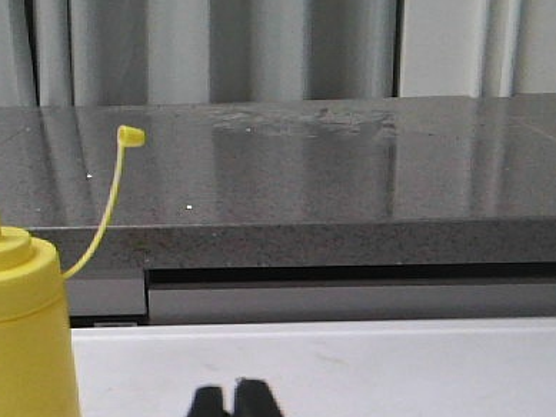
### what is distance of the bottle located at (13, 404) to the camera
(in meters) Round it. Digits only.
0.33

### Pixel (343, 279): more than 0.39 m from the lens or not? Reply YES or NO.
YES.

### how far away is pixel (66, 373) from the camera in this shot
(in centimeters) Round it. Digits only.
35

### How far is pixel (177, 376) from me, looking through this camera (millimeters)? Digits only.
535

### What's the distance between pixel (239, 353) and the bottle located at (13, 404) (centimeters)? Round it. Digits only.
26

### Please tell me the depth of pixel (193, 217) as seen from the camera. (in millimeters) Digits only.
599

